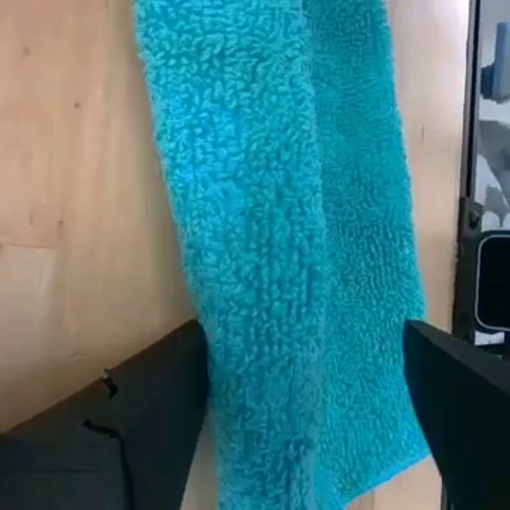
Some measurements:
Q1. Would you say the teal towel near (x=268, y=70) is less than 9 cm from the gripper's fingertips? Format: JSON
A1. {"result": true}

